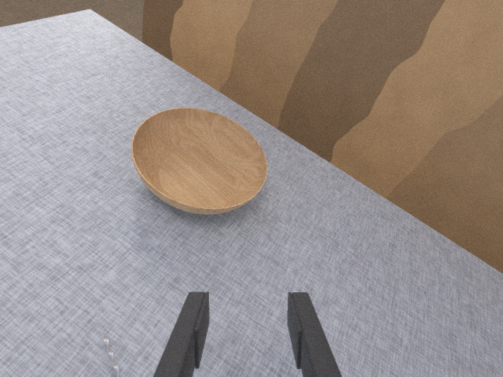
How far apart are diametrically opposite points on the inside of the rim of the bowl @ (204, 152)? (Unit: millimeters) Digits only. 135
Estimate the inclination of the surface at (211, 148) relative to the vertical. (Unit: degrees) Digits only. 49
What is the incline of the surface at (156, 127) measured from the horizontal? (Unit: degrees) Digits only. 63
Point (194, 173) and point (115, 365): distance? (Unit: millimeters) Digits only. 190
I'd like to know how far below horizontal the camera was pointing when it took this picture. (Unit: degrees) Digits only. 47
